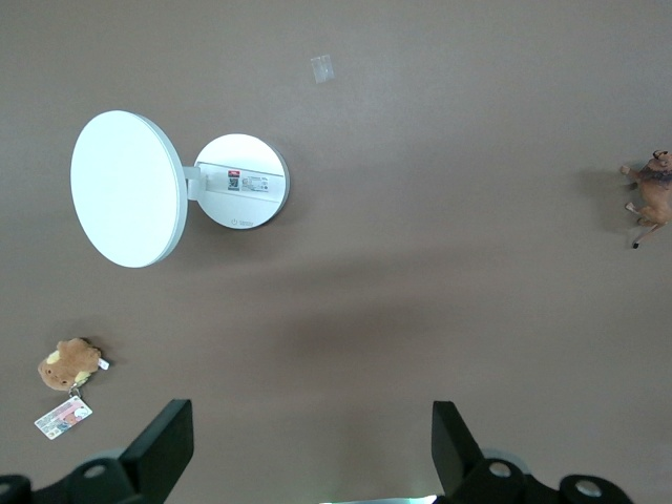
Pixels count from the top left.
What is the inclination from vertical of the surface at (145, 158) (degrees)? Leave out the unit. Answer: 70
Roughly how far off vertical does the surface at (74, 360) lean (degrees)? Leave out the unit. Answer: 68
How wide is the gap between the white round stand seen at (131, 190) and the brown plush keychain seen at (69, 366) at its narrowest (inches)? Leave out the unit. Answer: 10.2
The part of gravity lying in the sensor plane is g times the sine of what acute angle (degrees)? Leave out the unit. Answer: 12
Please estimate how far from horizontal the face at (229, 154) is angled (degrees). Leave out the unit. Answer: 3
